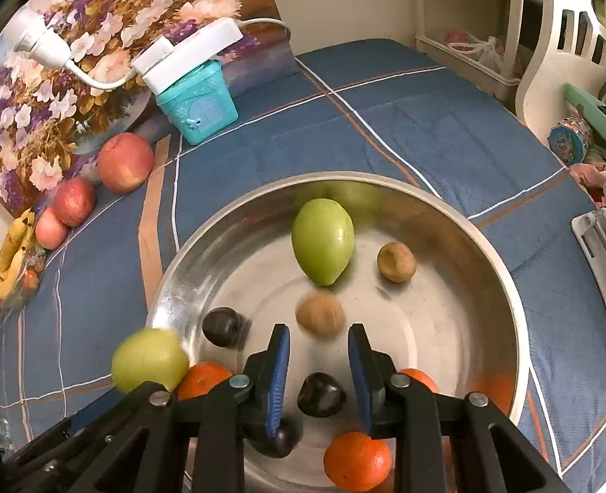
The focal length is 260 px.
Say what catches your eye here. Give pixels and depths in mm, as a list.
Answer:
- blurred brown fruit [320, 315]: 150 mm

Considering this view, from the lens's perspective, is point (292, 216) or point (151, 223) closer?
point (292, 216)

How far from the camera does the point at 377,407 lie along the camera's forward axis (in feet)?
0.213

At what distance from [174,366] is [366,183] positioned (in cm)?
15.9

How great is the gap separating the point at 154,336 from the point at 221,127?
0.253 metres

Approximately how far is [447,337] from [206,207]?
0.687 feet

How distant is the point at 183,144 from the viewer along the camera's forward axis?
0.296m

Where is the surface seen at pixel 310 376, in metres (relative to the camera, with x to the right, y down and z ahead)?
(0.003, 0.069, 0.129)

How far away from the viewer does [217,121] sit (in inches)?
10.88

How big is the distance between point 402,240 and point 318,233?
56mm

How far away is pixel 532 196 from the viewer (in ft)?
0.521

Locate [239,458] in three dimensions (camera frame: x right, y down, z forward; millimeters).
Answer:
(-16, 49, 46)

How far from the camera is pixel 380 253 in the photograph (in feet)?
0.502

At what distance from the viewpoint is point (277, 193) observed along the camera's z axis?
17.6cm

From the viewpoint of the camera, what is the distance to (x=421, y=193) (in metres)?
0.148

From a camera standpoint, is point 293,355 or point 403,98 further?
point 403,98

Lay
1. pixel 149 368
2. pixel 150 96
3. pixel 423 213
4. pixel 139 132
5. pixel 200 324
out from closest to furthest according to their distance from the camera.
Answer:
pixel 149 368, pixel 423 213, pixel 200 324, pixel 150 96, pixel 139 132

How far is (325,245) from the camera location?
0.149 m
